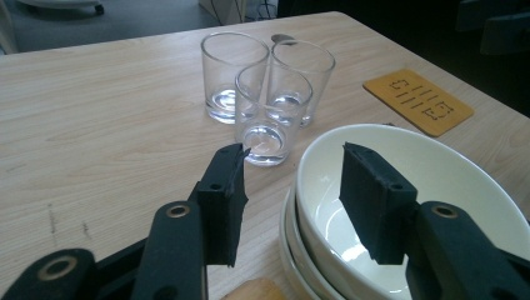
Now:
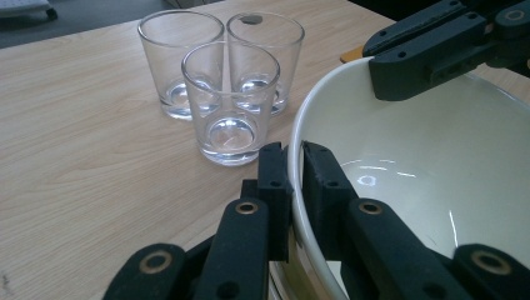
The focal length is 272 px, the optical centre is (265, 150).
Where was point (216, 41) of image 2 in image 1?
[262, 63]
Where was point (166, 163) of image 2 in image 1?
[207, 156]
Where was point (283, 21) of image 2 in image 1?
[317, 51]
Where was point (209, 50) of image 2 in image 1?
[255, 69]
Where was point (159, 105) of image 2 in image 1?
[204, 108]
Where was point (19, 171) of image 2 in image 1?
[93, 147]
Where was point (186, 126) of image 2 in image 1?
[226, 128]
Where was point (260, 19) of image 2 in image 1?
[298, 46]
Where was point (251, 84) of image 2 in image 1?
[283, 99]
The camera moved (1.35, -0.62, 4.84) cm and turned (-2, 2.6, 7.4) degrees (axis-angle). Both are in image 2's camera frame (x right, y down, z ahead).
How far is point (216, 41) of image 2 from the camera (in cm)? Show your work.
In image 1: (262, 63)
Lens distortion: small
Without the rotation = (262, 63) rotated by (2, -2.6, -7.4) degrees = (238, 54)
Parallax in x = 238 − 216 = 22 px
Pixels from centre = 238 − 265 = -27 px
Depth = (focal length × move right − pixels from centre × move ahead) / parallax = (272 × 1.35 − (-27) × 4.84) / 22 = (367.2 − (-130.68)) / 22 = 497.88 / 22 = 22.6 cm
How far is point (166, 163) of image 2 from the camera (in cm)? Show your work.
In image 1: (207, 156)
Lens distortion: small
Without the rotation = (207, 156) rotated by (2, -2.6, -7.4) degrees = (195, 155)
Parallax in x = 195 − 166 = 29 px
Pixels from centre = 195 − 265 = -70 px
Depth = (focal length × move right − pixels from centre × move ahead) / parallax = (272 × 1.35 − (-70) × 4.84) / 29 = (367.2 − (-338.8)) / 29 = 706 / 29 = 24.3 cm
